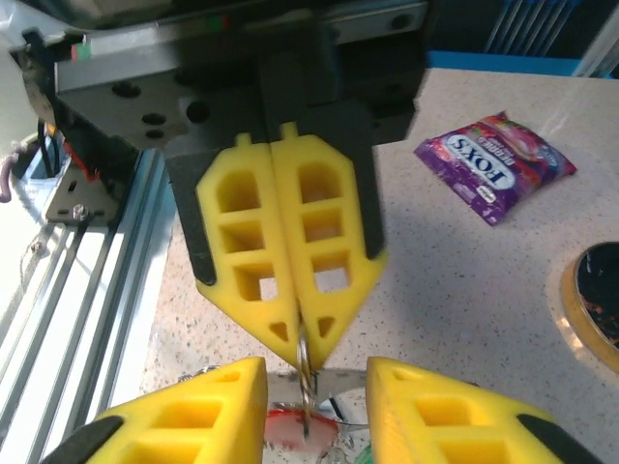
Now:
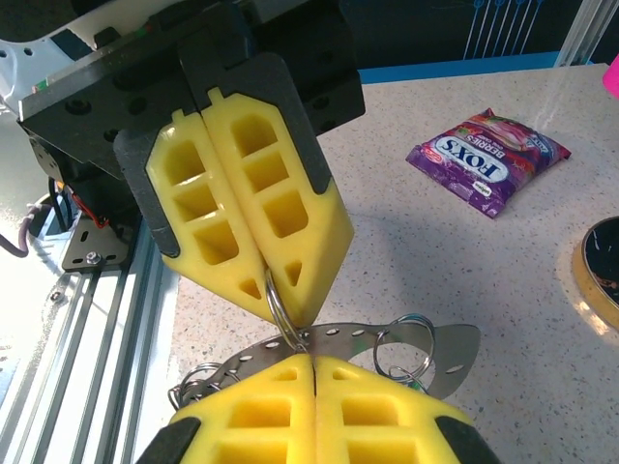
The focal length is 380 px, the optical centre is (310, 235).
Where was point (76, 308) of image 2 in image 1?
[58, 262]
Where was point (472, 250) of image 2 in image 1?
[467, 256]
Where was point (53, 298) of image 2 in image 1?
[34, 248]
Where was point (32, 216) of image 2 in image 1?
[16, 155]
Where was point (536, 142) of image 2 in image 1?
[546, 154]
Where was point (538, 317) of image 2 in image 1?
[521, 331]
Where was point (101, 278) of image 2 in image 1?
[86, 233]
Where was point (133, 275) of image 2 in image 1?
[121, 235]
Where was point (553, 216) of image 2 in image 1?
[550, 231]
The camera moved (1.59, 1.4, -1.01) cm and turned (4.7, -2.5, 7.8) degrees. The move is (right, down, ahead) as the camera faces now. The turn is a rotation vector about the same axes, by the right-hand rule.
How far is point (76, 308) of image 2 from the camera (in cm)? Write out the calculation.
Match in image 1: (58, 262)
Lens distortion: small
Corrected for the turn = (58, 262) rotated by (-4.7, 2.5, -7.8) degrees = (86, 325)
Shift in y = 325 - 308 = 17 px
Pixels from centre = 325 - 235 = 90 px
Depth = (focal length · move down - pixels from centre · move ahead) / shift = (380 · 1.4 - 90 · (-1.01)) / 17 = (532 - (-90.9)) / 17 = 622.9 / 17 = 36.6 cm
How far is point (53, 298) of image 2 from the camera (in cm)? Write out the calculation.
Match in image 1: (34, 248)
Lens distortion: small
Corrected for the turn = (34, 248) rotated by (-4.7, 2.5, -7.8) degrees = (62, 314)
Shift in y = 314 - 298 = 16 px
Pixels from centre = 314 - 235 = 79 px
Depth = (focal length · move down - pixels from centre · move ahead) / shift = (380 · 1.4 - 79 · (-1.01)) / 16 = (532 - (-79.79)) / 16 = 611.79 / 16 = 38.2 cm
